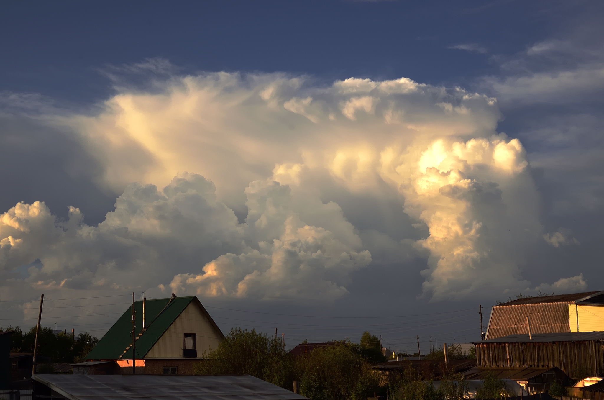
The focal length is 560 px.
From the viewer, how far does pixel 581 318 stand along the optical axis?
69562mm

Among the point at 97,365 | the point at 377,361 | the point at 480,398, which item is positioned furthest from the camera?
the point at 377,361

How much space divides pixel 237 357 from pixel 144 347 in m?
20.0

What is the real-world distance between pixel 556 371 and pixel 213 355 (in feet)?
108

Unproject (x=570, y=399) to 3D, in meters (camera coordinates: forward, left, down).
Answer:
(41.97, -20.02, 14.88)

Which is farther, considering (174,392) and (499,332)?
(499,332)

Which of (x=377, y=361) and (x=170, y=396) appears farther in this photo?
(x=377, y=361)

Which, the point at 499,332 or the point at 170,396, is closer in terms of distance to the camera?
the point at 170,396

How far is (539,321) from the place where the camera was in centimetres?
7450

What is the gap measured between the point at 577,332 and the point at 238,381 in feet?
155

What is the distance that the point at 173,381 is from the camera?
2786cm

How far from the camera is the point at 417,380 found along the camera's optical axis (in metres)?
35.0

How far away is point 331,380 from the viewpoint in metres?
39.6

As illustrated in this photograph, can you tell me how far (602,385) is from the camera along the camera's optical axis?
44.1 metres

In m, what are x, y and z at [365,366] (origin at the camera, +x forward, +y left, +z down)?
(40.19, -4.53, 11.87)

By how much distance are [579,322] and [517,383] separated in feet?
90.5

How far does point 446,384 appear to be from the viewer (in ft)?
117

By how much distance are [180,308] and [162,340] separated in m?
4.32

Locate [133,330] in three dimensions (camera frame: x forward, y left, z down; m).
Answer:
(56.62, 16.94, 13.08)

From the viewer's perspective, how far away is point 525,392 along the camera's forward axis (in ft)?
159

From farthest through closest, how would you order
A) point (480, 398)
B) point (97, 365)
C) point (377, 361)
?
point (377, 361) → point (97, 365) → point (480, 398)

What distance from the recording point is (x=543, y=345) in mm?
55969

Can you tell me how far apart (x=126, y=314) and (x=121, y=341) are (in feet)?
18.6
